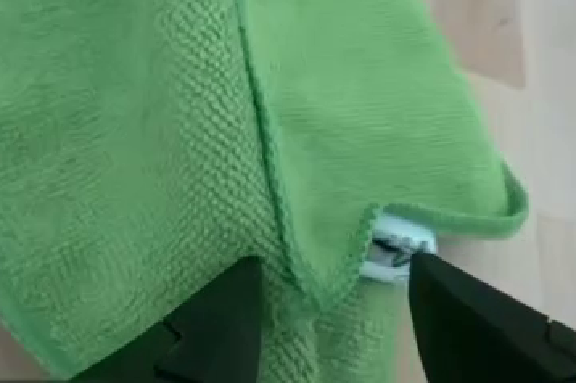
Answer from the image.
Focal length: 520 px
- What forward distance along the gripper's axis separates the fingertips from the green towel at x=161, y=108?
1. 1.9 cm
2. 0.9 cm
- 1.
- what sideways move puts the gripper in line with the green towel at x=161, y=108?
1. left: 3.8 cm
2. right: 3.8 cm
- 1.
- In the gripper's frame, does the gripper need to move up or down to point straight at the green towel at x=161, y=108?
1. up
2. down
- 1.
